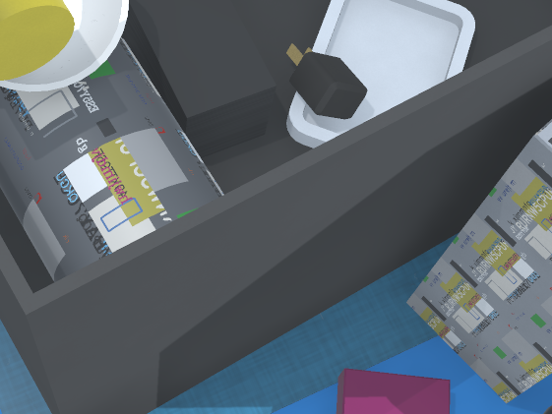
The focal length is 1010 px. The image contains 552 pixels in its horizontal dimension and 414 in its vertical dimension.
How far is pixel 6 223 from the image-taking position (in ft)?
1.684

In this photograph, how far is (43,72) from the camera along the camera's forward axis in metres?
0.447

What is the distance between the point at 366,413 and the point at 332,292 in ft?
0.196

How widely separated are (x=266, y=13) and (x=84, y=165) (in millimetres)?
190

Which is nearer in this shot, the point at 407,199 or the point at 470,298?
the point at 407,199

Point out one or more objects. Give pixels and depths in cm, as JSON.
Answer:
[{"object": "plug", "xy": [326, 84], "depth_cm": 52.4}]

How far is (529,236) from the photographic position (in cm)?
39.6

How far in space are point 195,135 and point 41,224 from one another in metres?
0.101

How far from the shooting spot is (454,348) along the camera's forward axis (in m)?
0.516

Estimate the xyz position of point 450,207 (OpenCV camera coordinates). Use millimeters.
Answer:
(82, 0, 475)

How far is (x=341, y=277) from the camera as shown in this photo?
0.472 meters

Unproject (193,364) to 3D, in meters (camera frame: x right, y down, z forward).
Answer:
(-0.037, 0.070, 0.450)

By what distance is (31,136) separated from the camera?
446 millimetres

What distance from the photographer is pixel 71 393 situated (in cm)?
37.4

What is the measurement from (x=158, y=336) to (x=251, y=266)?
45 millimetres

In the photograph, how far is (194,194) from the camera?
1.455 feet

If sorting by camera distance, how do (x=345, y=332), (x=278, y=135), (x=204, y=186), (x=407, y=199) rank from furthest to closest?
1. (x=278, y=135)
2. (x=345, y=332)
3. (x=204, y=186)
4. (x=407, y=199)

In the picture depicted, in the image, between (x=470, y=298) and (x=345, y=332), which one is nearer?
(x=470, y=298)
